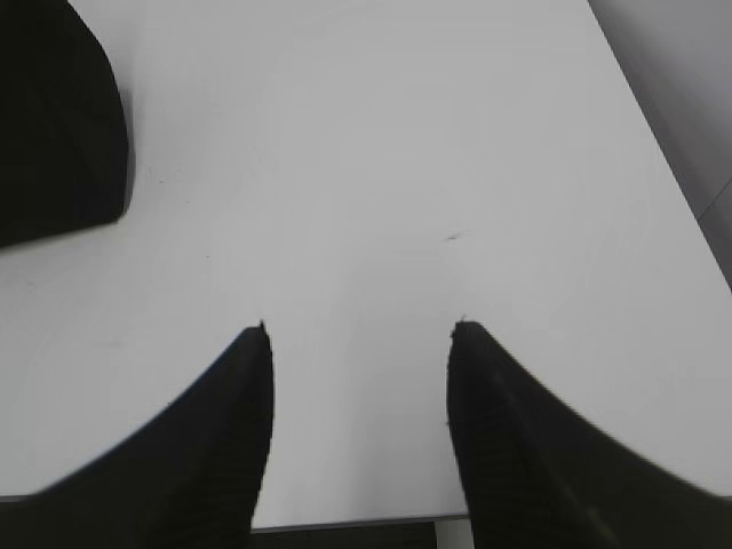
Camera view: the bag at (x=58, y=125) left or right of the gripper?
left
on the wrist cam picture how far up or down is the bag at (x=58, y=125) from where the fingers aim
Answer in meters.
0.004 metres up
After a 0.4 metres push forward along its pointing axis, is the end effector still shy of the bag at (x=58, y=125)? Reply YES or NO.
NO
